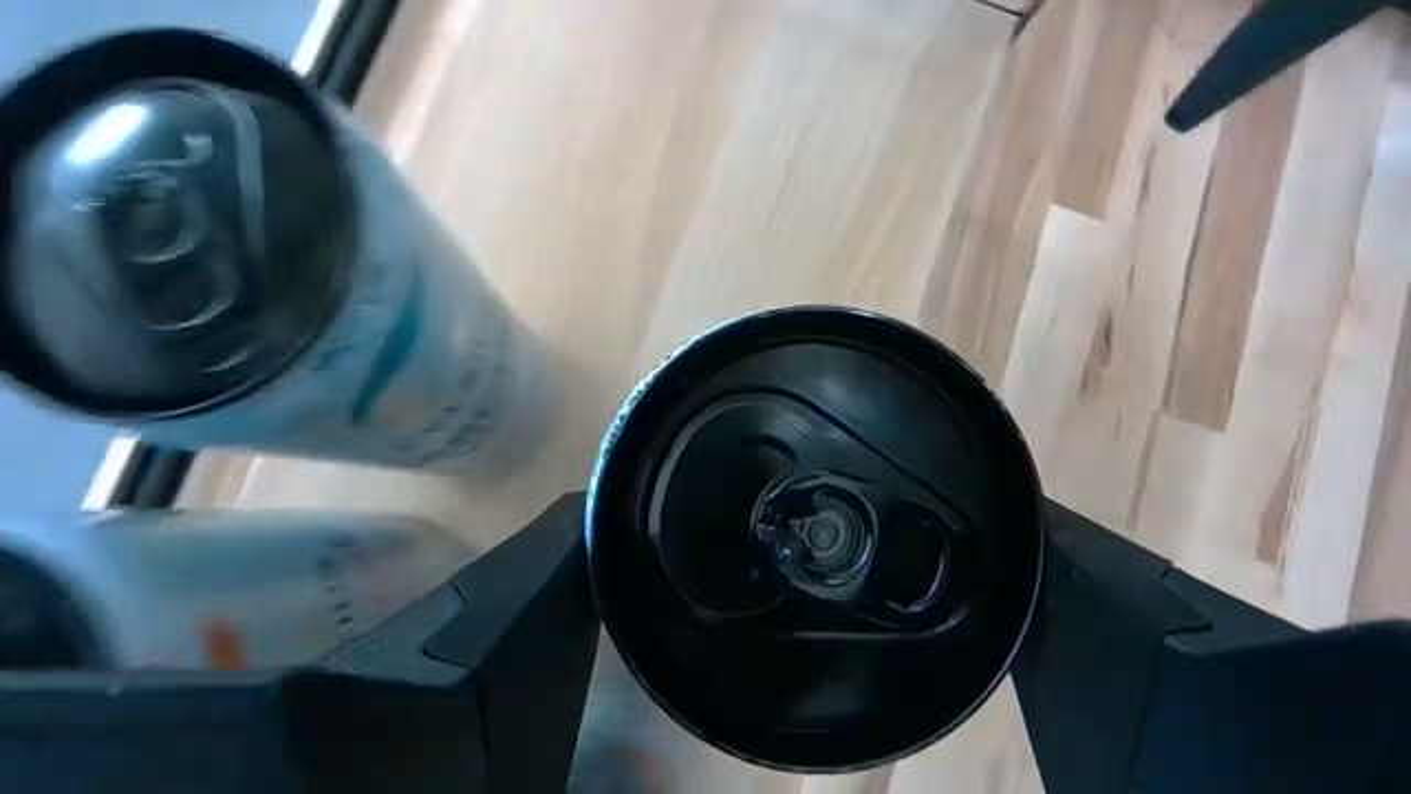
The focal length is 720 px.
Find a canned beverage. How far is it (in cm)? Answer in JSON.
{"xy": [252, 305], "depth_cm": 9.4}
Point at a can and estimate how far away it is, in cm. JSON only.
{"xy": [816, 497], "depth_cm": 9.1}
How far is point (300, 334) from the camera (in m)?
0.10
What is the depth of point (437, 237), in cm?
12.8
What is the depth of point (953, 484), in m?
0.09
